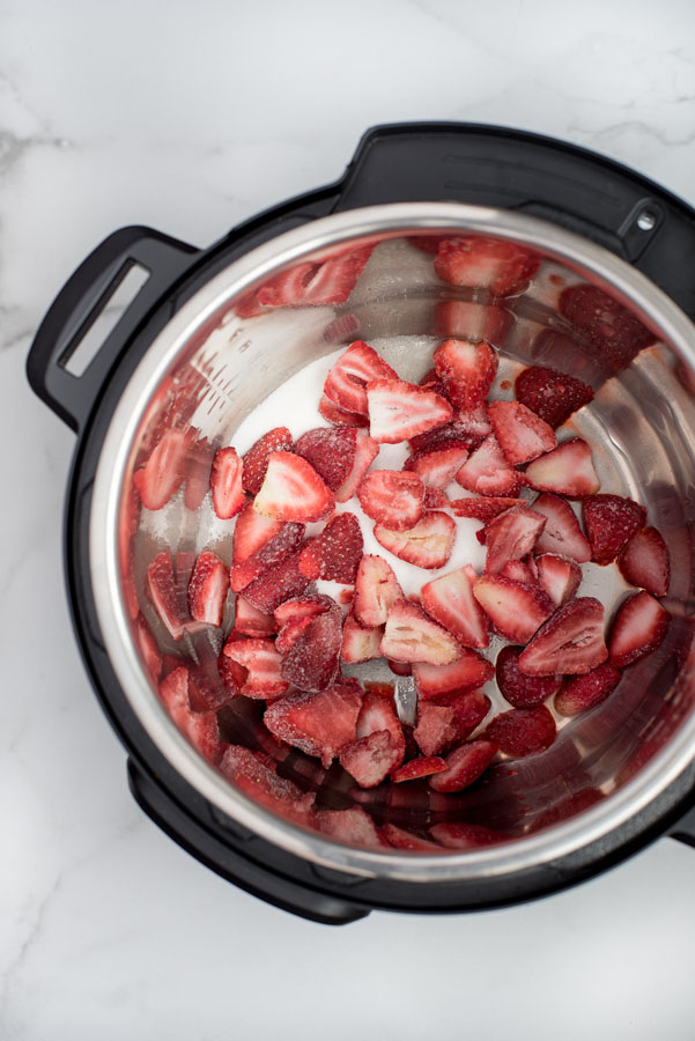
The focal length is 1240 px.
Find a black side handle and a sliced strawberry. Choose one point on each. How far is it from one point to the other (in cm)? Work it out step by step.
Black side handle: at (235, 861), depth ≈ 44.3 cm
Sliced strawberry: at (317, 720), depth ≈ 50.4 cm
Offset across the image ≈ 4.9 cm
Depth offset = 50.4 - 44.3 = 6.1 cm
Total distance = √(offset across the image² + depth offset²) = √(4.9² + 6.1²) = 7.8 cm
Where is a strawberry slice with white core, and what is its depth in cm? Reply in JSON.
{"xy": [568, 641], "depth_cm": 50.8}
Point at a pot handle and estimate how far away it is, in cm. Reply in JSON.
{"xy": [94, 304], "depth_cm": 44.7}
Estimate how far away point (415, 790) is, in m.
0.505
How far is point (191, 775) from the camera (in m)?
0.433
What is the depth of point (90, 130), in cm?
52.8
